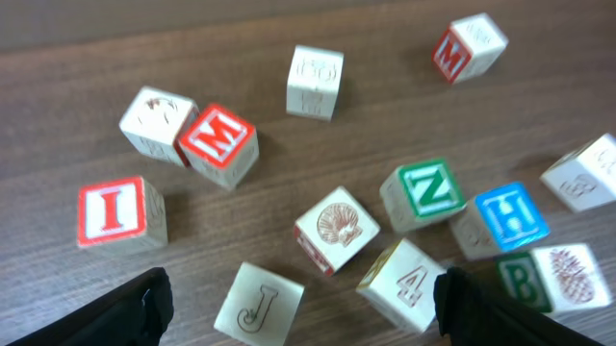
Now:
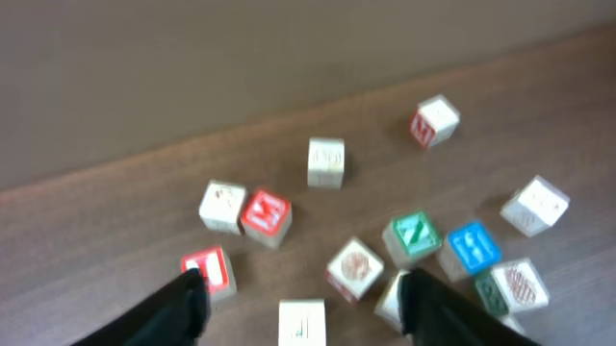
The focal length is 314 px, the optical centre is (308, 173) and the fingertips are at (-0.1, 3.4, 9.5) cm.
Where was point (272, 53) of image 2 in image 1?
out of view
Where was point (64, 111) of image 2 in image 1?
out of view
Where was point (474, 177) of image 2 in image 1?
[512, 128]
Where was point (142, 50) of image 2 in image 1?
out of view
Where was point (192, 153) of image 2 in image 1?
[135, 53]
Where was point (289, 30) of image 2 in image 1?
out of view
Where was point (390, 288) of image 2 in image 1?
[384, 261]
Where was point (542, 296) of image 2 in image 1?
[601, 292]
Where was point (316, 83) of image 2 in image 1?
out of view
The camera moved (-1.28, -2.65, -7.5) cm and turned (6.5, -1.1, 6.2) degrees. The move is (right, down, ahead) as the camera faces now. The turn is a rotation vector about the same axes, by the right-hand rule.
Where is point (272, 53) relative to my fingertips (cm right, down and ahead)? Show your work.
In image 1: out of view, so can't triangulate
Estimated depth ≈ 27.1 cm
Right of the camera = (x - centre x) × depth / focal length = (272 - 308) × 27.1 / 314 = -3.1 cm
Down from the camera = (y - centre y) × depth / focal length = (53 - 173) × 27.1 / 314 = -10.4 cm
Offset = (right, down, depth) - fingertips = (-3.1, -10.4, 27.1) - (-0.1, 3.4, 9.5) = (-3.0, -13.8, 17.6) cm
Between the fingers? no
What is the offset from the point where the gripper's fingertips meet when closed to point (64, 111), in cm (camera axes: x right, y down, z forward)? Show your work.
In image 1: out of view, so can't triangulate
Estimated depth ≈ 24.4 cm
Right of the camera ≈ -19.3 cm
Down from the camera ≈ -4.9 cm
Offset = (right, down, depth) - fingertips = (-19.3, -4.9, 24.4) - (-0.1, 3.4, 9.5) = (-19.2, -8.3, 14.9) cm
Between the fingers? no
